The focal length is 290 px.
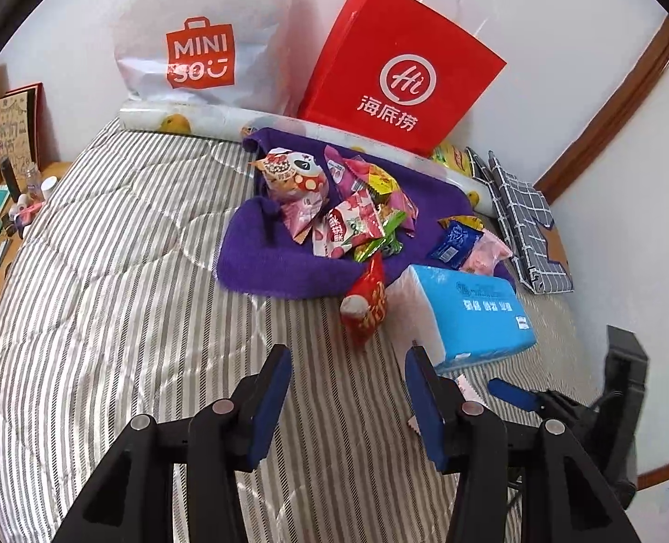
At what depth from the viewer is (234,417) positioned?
68 mm

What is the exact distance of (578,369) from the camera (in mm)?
365

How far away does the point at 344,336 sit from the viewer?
0.237m

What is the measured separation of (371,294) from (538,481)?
0.580ft

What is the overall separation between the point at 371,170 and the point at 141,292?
247 millimetres

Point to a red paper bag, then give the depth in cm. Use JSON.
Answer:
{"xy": [400, 73], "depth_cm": 33.5}

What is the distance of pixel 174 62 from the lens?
247 mm

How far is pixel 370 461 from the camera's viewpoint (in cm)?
17.4

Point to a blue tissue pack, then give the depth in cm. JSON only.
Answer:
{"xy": [475, 316], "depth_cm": 22.4}

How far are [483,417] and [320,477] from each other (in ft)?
0.466

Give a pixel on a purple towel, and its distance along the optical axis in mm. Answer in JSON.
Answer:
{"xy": [259, 260], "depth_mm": 211}

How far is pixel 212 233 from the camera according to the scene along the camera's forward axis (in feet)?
0.813

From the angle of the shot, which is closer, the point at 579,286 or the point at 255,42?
the point at 255,42

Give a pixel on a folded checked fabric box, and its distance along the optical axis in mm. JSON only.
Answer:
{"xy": [522, 223], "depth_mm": 439}

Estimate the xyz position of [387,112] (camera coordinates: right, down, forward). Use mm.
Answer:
(78, -246, 390)

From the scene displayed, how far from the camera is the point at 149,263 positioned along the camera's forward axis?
0.669 ft

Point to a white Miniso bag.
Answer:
[203, 49]

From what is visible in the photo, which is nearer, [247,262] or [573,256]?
[247,262]

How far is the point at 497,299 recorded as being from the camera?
0.255m

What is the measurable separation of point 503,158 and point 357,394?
0.686m

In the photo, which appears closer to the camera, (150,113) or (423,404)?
(423,404)

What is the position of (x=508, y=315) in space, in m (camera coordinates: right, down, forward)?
(0.174, 0.043, 0.248)

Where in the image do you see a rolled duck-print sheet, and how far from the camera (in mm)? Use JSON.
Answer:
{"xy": [180, 122], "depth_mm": 288}
